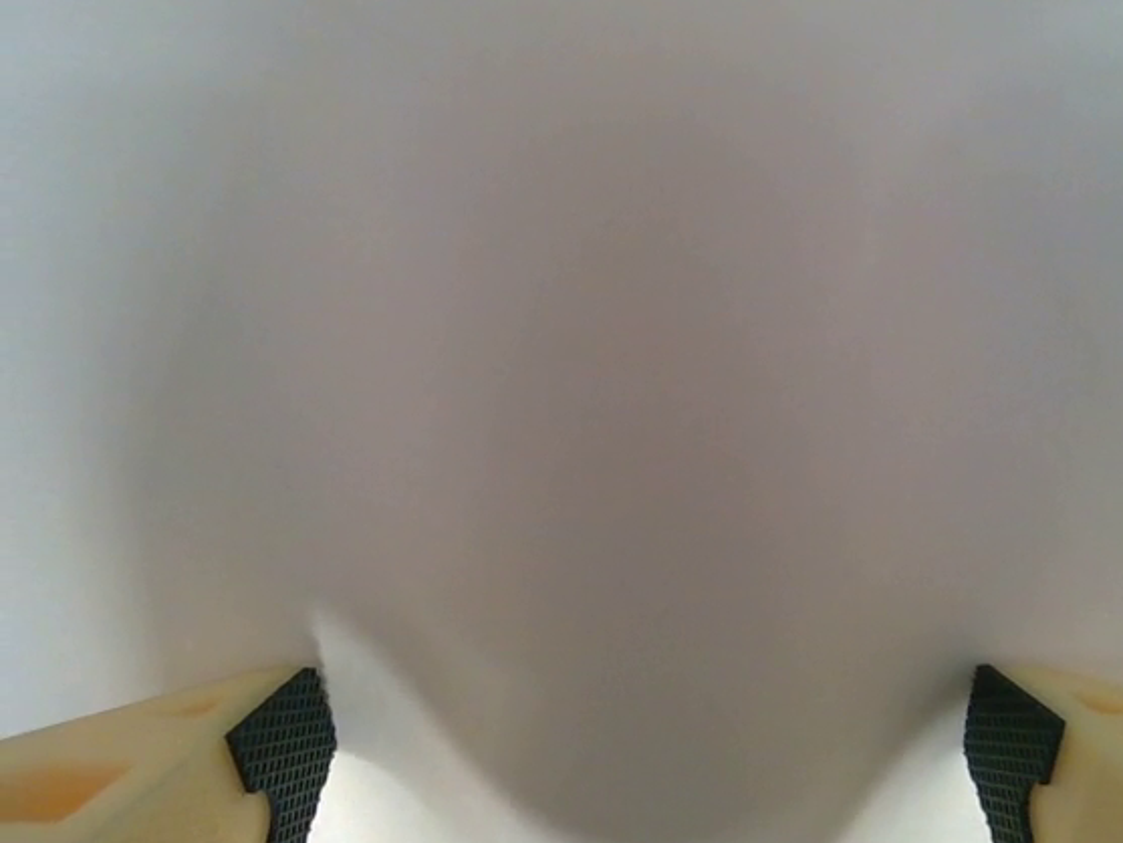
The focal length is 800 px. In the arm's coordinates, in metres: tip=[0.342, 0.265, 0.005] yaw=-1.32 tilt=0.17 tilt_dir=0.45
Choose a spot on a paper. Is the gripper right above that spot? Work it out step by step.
Paper: pixel (646, 414)
Spot straight below the gripper: (650, 701)
Gap right in the image ≈ -0.001 m
Gap up in the image ≈ 0.036 m
Image right, in the arm's axes = (cos(yaw), sin(yaw)) = (cos(-1.32), sin(-1.32)) = (0.248, -0.969)
Image up, in the arm's axes = (-sin(yaw), cos(yaw)) = (0.969, 0.248)
Move = gap right · image right + gap up · image up = -0.001 · (0.248, -0.969) + 0.036 · (0.969, 0.248) = (0.035, 0.010) m
New position = tip + move = (0.342, 0.265) + (0.035, 0.010) = (0.377, 0.275) m
Length of the move = √(0.035² + 0.010²) = 0.036 m
Lined up (within 0.02 m)? 0.036 ≥ 0.02, so no
